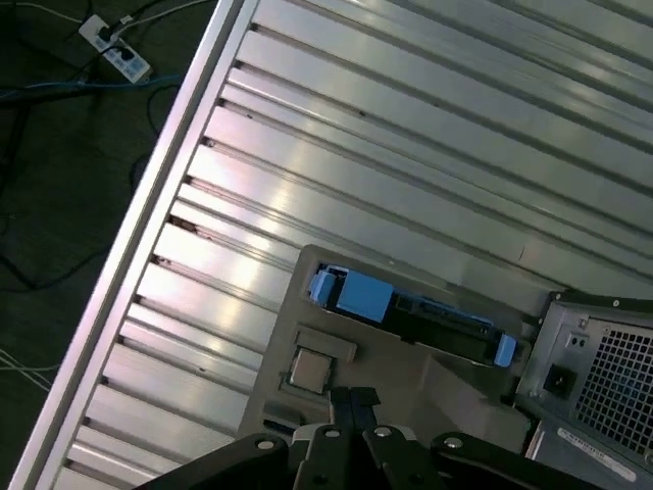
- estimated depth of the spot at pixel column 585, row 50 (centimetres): 39.6
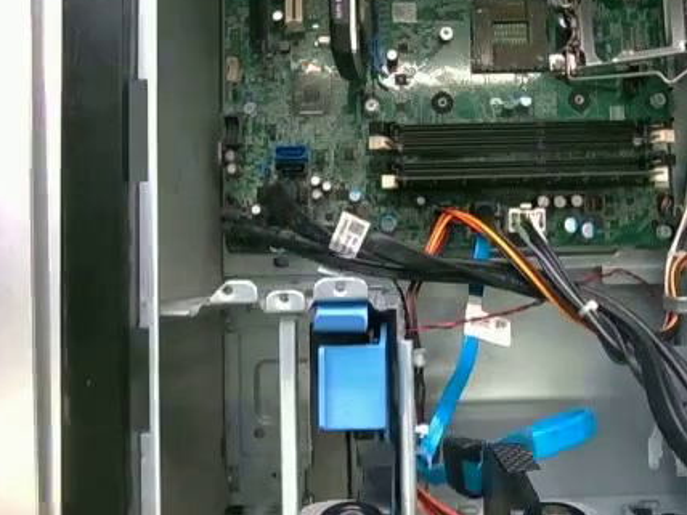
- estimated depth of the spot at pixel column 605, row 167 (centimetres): 32.2
